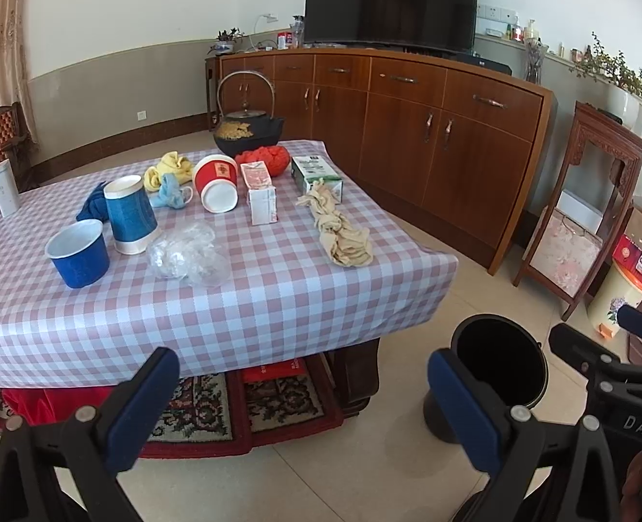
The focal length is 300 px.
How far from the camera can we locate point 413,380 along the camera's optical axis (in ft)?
2.297

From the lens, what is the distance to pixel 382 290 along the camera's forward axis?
338 mm

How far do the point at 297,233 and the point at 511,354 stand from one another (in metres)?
0.576

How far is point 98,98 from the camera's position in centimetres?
174.7

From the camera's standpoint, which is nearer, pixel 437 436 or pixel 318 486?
pixel 318 486

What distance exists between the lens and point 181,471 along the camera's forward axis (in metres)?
0.457

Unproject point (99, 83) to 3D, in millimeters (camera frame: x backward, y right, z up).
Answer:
(-1677, -1877, 1560)

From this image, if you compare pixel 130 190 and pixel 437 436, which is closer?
pixel 130 190

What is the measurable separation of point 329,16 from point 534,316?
1939 mm

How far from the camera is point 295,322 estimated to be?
0.315 metres

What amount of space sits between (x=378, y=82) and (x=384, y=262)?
1133mm

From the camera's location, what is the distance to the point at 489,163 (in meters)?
0.933

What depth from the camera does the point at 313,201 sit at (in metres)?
0.364

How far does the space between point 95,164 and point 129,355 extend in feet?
8.525

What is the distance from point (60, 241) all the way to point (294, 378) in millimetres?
497

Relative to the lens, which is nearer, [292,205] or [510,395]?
[292,205]

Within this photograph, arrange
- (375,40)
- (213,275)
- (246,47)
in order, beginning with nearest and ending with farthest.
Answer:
(213,275) < (375,40) < (246,47)

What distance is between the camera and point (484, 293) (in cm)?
99.1

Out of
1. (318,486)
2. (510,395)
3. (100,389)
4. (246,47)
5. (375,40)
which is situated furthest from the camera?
(246,47)

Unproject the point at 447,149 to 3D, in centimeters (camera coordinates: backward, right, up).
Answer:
(-103.9, 50.7, 43.9)

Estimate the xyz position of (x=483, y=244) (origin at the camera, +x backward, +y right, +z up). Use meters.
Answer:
(-1.083, 0.665, 0.070)

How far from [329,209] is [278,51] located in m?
1.645

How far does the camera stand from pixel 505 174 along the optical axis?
900 millimetres
